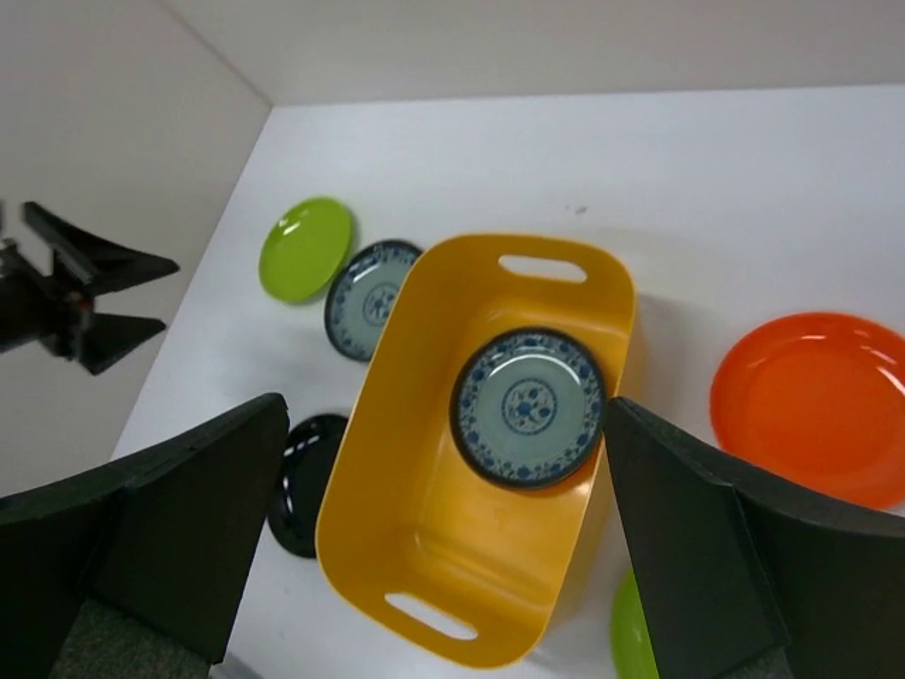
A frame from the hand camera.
**From the orange plate near (806, 392), is the gripper toward the right or left edge of the image?**
Left.

**To reach the orange plate near (806, 392), which way would the patterned plate near (529, 395) need to slide across the image, right or left?**
Right.

